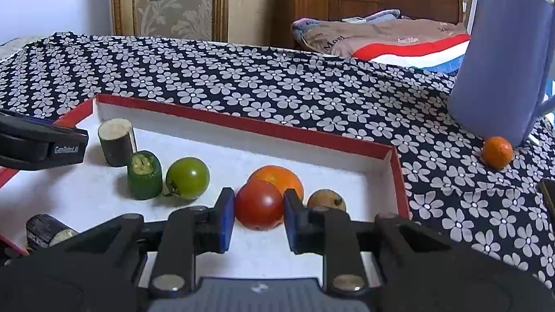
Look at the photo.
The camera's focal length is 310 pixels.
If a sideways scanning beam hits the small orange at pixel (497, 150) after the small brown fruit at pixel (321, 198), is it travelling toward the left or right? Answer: right
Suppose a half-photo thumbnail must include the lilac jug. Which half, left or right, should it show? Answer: right
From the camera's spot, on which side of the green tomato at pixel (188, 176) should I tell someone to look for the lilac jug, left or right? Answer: right
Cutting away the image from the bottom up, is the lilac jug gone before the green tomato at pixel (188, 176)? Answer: no
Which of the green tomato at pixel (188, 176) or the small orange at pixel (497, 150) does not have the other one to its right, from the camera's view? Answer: the small orange
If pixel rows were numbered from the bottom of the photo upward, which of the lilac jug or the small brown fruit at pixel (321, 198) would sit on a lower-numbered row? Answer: the small brown fruit
